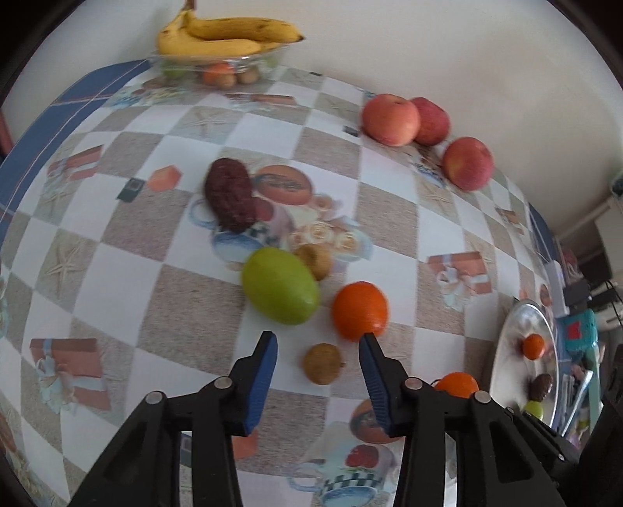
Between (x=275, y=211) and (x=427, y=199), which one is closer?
(x=275, y=211)

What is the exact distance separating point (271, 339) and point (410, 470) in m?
0.083

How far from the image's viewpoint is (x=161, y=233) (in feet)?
0.484

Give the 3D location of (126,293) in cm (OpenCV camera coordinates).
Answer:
(-13.0, 1.3, 12.6)

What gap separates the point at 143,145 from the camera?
16.3 cm

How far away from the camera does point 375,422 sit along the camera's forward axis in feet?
0.473

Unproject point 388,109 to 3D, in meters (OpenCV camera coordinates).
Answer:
(0.082, -0.186, 0.214)

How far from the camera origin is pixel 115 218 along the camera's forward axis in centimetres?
13.7

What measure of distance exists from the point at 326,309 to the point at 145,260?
0.441ft

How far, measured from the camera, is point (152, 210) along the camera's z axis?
150 millimetres

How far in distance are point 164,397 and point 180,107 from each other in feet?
0.942

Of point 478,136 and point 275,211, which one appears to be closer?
point 275,211

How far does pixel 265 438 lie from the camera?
0.122m

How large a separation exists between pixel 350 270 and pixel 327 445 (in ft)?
0.423

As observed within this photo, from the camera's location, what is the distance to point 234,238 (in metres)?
0.164

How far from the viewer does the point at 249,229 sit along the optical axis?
170 millimetres
